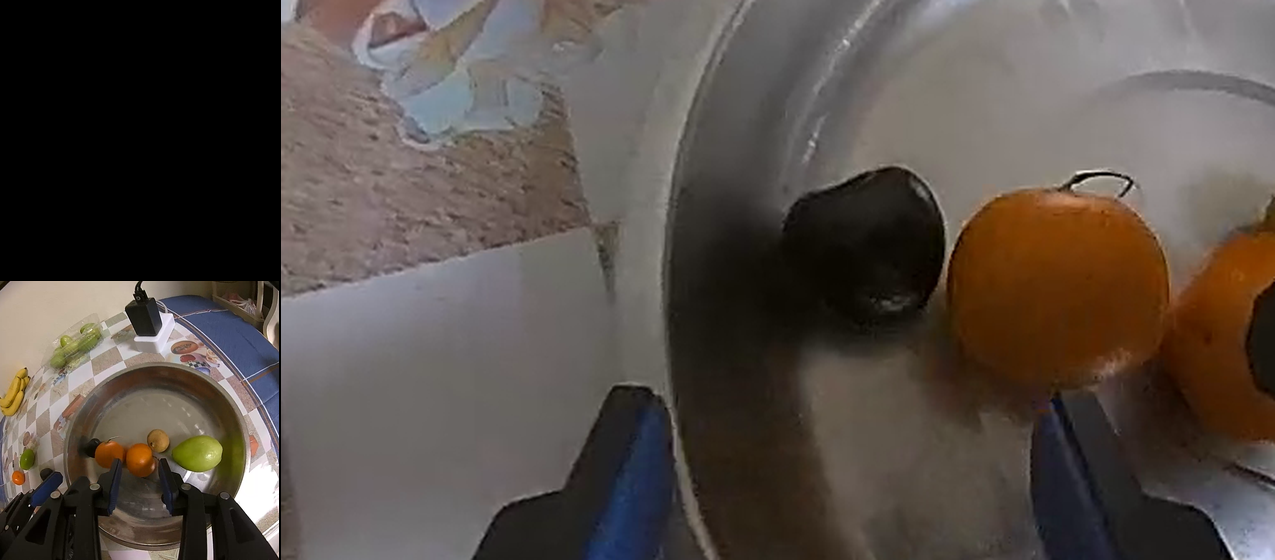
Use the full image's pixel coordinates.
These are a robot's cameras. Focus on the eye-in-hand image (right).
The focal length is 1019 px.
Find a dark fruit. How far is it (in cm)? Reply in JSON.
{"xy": [867, 246], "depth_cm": 16.4}
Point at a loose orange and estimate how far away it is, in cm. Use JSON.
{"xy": [1057, 289], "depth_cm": 15.8}
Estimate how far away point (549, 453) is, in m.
0.162
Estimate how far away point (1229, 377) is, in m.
0.157
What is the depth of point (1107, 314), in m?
0.158
